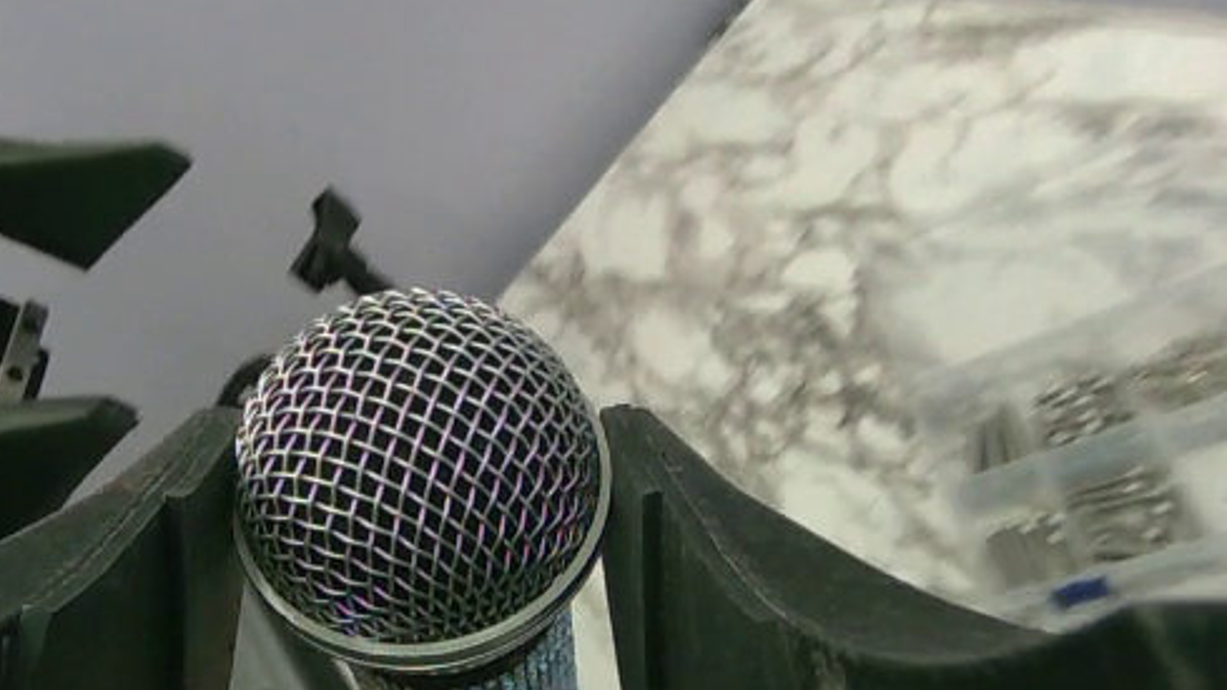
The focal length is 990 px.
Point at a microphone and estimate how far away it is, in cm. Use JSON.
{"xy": [422, 457], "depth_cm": 12.0}
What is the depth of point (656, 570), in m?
0.11
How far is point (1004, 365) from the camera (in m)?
0.57
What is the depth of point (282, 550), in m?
0.12
